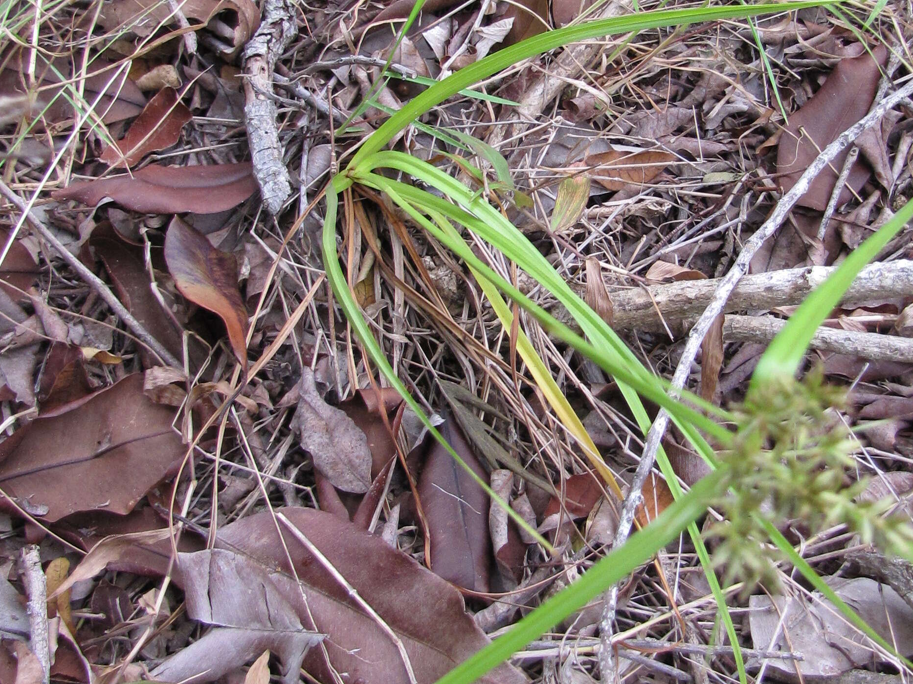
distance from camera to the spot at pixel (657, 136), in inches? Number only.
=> 20.0
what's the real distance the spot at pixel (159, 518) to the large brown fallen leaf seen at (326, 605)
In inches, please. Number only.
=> 2.8
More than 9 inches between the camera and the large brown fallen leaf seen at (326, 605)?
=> Yes
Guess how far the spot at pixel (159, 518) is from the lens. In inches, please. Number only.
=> 16.9
